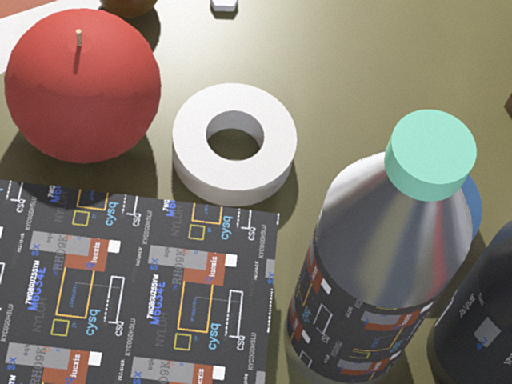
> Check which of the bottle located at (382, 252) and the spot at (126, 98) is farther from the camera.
the spot at (126, 98)
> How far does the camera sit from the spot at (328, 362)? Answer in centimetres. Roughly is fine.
48 centimeters
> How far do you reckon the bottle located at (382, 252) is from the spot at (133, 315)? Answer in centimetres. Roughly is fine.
15 centimeters
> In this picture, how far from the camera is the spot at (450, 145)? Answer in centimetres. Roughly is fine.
36 centimeters
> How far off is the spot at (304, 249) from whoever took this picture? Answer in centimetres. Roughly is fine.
54 centimeters
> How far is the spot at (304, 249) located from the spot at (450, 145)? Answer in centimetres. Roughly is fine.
20 centimeters
